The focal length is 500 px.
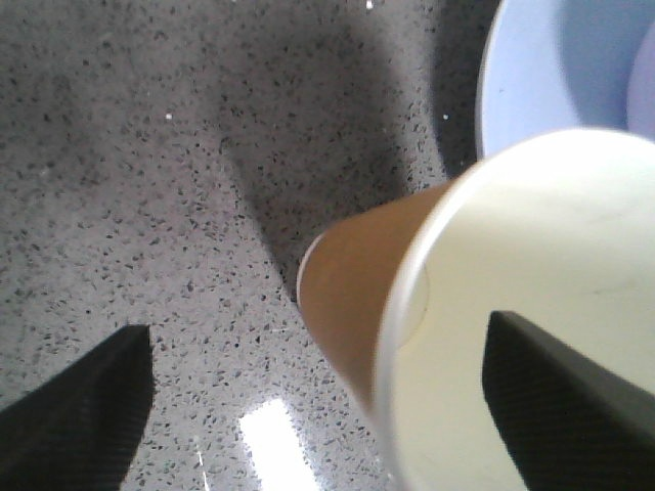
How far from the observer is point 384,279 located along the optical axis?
0.093 meters

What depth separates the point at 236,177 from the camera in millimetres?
203

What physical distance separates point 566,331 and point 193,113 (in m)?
0.151

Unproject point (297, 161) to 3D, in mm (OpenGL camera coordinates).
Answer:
(-8, 25, -208)

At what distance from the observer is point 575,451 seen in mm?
78

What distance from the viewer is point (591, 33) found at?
0.223 meters

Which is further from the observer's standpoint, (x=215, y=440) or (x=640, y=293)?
(x=215, y=440)

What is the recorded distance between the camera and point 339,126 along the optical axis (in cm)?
21.1

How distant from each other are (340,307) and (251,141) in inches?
4.07

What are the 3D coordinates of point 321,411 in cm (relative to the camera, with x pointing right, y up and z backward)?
(0.3, -7.8, -21.0)

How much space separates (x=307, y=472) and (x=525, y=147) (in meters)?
0.166

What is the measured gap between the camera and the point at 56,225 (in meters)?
0.189

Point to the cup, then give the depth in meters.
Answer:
(358, 297), 0.107 meters

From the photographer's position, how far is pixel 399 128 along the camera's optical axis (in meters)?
0.217

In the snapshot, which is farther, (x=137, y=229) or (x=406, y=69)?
(x=406, y=69)

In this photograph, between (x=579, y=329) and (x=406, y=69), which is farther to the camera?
(x=406, y=69)

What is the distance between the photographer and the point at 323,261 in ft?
0.537

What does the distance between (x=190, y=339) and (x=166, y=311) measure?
15mm
